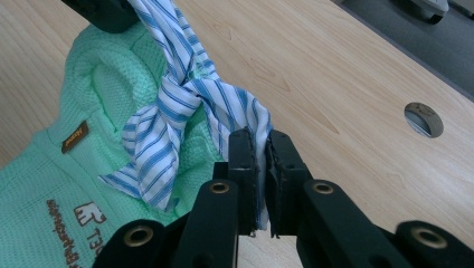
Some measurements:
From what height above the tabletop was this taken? The camera is at 21.4 cm.
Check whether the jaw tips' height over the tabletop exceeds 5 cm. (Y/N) Y
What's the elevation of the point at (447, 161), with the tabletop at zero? It's 0.0 cm up.
